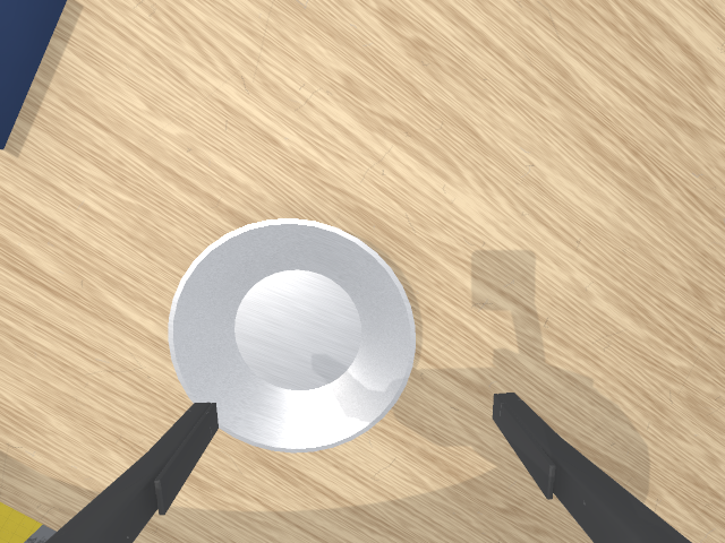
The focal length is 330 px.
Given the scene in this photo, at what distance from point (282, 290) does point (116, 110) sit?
0.15 m

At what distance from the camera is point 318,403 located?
22.8cm

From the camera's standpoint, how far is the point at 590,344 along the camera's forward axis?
0.23m

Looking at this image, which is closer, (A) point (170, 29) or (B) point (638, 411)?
(A) point (170, 29)

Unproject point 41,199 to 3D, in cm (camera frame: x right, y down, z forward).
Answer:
(-20.5, -4.6, 21.1)

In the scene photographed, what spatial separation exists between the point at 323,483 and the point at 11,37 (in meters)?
0.34

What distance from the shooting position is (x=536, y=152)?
0.21 m

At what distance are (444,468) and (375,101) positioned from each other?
0.26 m

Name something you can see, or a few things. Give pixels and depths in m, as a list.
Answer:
- plate [292, 335]: 0.224 m

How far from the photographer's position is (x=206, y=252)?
0.639ft

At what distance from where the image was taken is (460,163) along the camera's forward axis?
0.21 m

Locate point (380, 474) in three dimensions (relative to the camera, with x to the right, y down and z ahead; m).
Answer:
(0.013, 0.153, 0.248)

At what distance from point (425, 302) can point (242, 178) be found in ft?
0.47

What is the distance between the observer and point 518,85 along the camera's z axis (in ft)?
0.66

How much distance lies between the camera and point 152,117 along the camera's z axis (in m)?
0.20

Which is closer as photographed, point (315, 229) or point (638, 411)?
point (315, 229)

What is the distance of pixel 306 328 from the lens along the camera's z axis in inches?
8.80

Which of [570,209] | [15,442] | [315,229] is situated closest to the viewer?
[315,229]
